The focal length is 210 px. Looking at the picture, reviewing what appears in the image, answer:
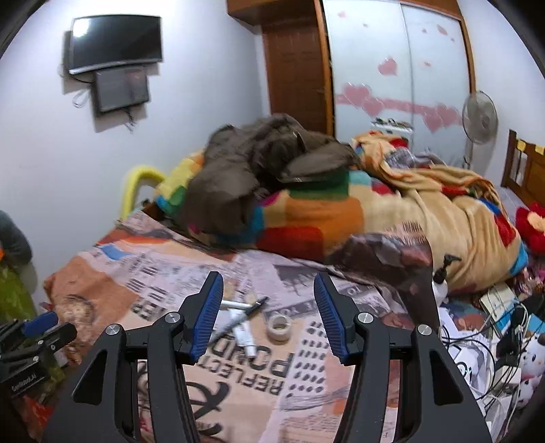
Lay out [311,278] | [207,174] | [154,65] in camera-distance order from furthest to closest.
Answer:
[154,65]
[207,174]
[311,278]

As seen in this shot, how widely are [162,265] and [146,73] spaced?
1338 mm

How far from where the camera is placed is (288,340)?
28.0 centimetres

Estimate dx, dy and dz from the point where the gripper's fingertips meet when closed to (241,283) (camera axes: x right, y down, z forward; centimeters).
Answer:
(-4.8, 7.4, 26.0)

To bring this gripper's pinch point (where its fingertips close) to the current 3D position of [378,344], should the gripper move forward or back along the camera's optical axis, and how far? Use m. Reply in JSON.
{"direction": "back", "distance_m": 0.070}

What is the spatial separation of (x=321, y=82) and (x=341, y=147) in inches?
88.50

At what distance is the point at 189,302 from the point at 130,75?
4.887 feet

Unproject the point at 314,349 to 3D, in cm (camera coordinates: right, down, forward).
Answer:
(7.0, 18.0, 26.2)

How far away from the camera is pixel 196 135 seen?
1654mm

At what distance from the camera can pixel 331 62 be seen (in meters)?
1.456

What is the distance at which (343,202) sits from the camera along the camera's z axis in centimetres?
47.7

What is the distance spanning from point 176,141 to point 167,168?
23.2cm

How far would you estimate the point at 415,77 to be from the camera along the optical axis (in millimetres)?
1167

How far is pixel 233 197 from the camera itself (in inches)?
16.59

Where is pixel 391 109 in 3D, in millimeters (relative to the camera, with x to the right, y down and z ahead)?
(1150, -1060, 1458)

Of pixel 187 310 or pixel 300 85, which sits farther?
pixel 300 85

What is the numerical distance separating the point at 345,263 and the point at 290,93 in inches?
104.46

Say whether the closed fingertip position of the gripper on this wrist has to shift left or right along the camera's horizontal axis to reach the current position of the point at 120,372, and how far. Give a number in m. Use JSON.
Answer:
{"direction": "left", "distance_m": 0.051}

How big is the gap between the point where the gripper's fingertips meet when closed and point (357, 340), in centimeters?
7.2

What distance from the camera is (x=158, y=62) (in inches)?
39.37

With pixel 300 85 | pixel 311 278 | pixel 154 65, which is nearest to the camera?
pixel 311 278

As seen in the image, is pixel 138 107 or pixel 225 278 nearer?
pixel 225 278

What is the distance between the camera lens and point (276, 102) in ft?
8.220

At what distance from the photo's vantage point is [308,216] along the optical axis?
0.478 m

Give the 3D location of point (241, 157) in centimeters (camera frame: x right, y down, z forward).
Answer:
(-6.1, -16.9, 50.0)

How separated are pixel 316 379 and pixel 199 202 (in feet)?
1.351

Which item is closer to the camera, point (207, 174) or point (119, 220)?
point (207, 174)
